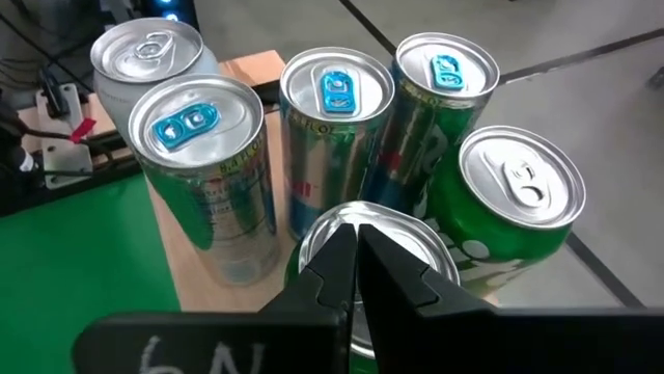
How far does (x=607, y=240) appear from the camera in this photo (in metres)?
1.385

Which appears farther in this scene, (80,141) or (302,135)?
(80,141)

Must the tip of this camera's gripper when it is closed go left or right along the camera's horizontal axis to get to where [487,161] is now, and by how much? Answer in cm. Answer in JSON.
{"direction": "right", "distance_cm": 5.7}

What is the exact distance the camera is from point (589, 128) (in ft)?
5.760

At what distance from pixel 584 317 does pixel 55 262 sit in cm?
47.2

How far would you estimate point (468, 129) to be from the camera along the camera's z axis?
0.176 m

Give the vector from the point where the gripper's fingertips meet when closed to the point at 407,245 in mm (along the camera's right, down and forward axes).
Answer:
(16, 3, 6)

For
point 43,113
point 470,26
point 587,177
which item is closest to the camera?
point 43,113

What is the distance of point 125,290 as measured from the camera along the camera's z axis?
35.6 cm

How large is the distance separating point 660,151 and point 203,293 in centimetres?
230.3

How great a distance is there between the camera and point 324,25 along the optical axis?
210.7 cm

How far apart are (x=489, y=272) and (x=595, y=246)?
1594 millimetres

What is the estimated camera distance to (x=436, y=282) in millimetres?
69

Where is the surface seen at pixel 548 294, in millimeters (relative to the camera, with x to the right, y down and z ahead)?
(810, 411, 1242)

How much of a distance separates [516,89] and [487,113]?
11.99 inches

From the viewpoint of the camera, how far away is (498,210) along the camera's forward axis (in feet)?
0.432

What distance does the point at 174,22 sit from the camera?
0.181 m

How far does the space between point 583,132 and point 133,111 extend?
7.022ft

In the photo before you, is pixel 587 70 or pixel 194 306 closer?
pixel 194 306

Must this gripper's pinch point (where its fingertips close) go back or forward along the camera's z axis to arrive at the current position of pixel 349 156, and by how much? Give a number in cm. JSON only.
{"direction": "forward", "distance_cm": 5.0}

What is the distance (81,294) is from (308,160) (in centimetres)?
33.8

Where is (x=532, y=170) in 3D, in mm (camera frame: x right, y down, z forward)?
(86, -5, 142)

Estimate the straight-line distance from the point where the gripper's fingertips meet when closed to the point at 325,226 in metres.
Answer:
0.016

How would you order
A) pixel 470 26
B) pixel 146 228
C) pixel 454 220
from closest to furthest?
pixel 454 220 < pixel 146 228 < pixel 470 26

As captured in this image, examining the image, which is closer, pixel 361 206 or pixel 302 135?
pixel 361 206

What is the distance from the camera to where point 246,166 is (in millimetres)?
136

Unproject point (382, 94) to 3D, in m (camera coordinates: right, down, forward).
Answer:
(0.024, -0.041, 0.153)
